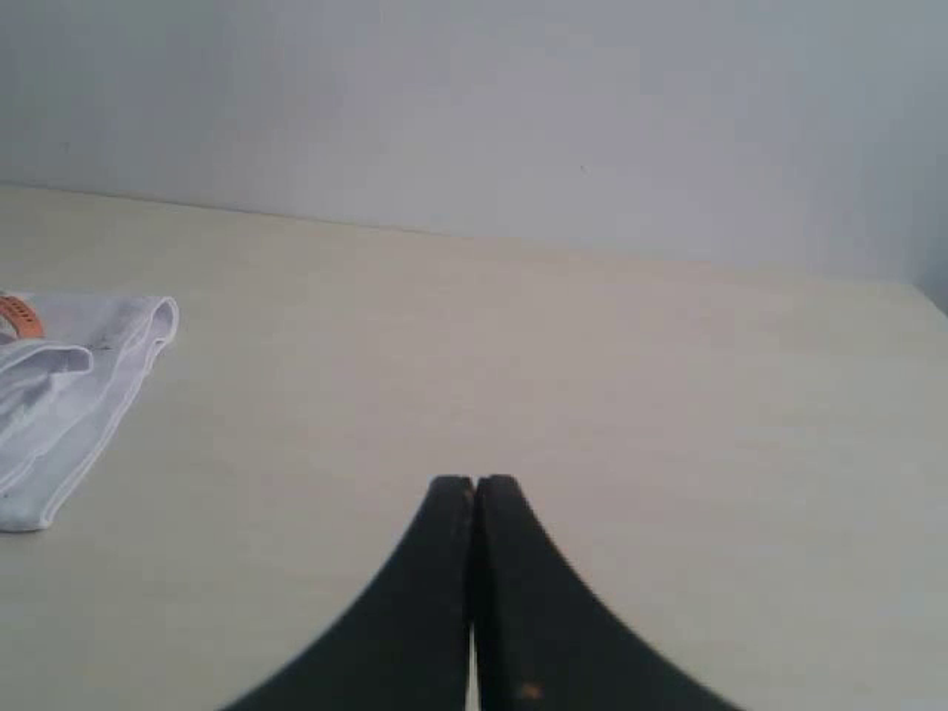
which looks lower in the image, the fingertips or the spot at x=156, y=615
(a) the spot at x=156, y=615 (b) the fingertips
(a) the spot at x=156, y=615
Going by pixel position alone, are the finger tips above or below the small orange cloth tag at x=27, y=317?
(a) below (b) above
(a) below
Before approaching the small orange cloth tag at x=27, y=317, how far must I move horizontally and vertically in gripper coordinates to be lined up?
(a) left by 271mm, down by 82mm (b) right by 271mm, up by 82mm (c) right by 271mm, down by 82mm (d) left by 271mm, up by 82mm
(a) left by 271mm, down by 82mm
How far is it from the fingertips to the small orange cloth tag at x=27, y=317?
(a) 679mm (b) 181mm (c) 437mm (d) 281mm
(c) 437mm
